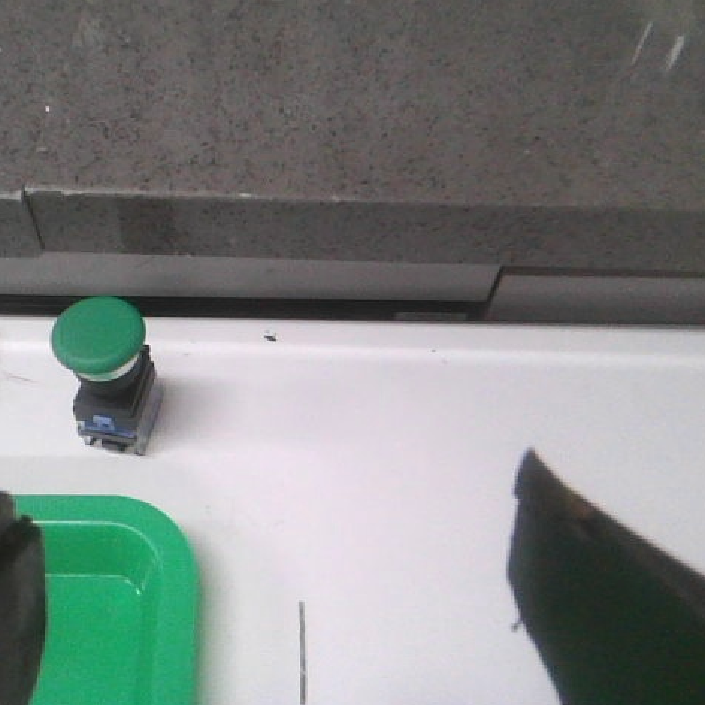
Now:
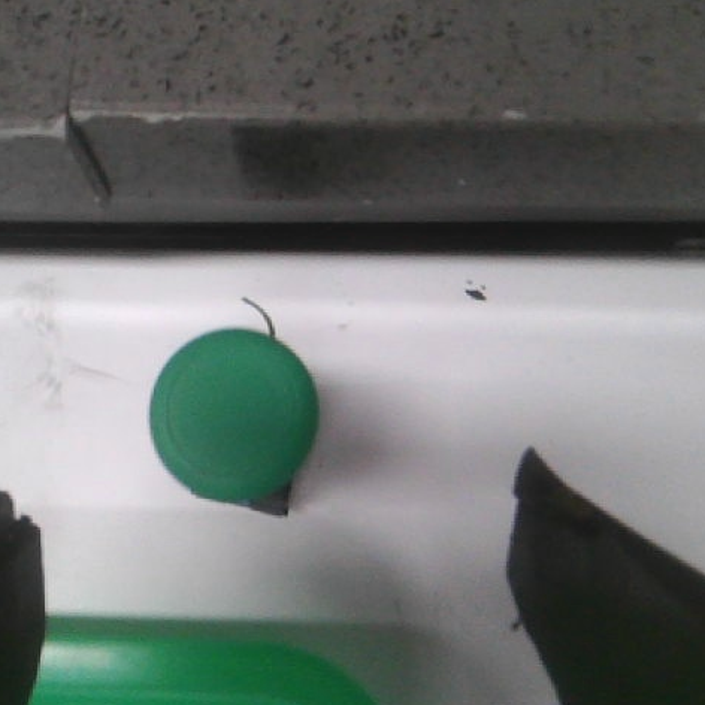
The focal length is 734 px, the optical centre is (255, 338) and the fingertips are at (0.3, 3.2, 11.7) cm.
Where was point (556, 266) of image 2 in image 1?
[320, 324]
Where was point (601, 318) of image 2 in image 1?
[347, 351]
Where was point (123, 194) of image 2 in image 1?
[50, 247]
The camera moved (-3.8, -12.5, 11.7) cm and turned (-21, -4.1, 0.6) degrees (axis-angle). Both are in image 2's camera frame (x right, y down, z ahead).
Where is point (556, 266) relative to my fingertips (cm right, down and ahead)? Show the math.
Match in image 1: (320, 324)
Lens distortion: small
Corrected for the turn = (320, 324) rotated by (21, 4.1, -0.6) degrees = (380, 37)
Shift in y = 37 - 266 = -229 px
Pixels from centre = 37 - 338 = -301 px
Depth = (focal length * move down - pixels from centre * move ahead) / shift = (734 * (-12.5) - (-301) * 11.7) / (-229) = (-9175 - (-3521.7)) / (-229) = -5653.3 / (-229) = 24.7 cm
Right of the camera = (x - centre x) * depth / focal length = (556 - 255) * 24.7 / 734 = 10.1 cm
Down from the camera = (y - centre y) * depth / focal length = (266 - 338) * 24.7 / 734 = -2.4 cm
Offset = (right, down, depth) - fingertips = (10.1, -2.4, 24.7) - (0.3, 3.2, 11.7) = (9.8, -5.6, 13.0) cm
Between the fingers? no
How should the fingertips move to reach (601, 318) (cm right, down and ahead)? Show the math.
Match in image 1: (347, 351)
Lens distortion: small
Corrected for the turn = (347, 351) rotated by (21, 4.1, -0.6) degrees = (408, 68)
Shift in y = 68 - 318 = -250 px
Pixels from centre = 68 - 338 = -270 px
Depth = (focal length * move down - pixels from centre * move ahead) / shift = (734 * (-12.5) - (-270) * 11.7) / (-250) = (-9175 - (-3159)) / (-250) = -6016 / (-250) = 24.1 cm
Right of the camera = (x - centre x) * depth / focal length = (601 - 255) * 24.1 / 734 = 11.4 cm
Down from the camera = (y - centre y) * depth / focal length = (318 - 338) * 24.1 / 734 = -0.7 cm
Offset = (right, down, depth) - fingertips = (11.4, -0.7, 24.1) - (0.3, 3.2, 11.7) = (11.1, -3.9, 12.4) cm
Between the fingers? no
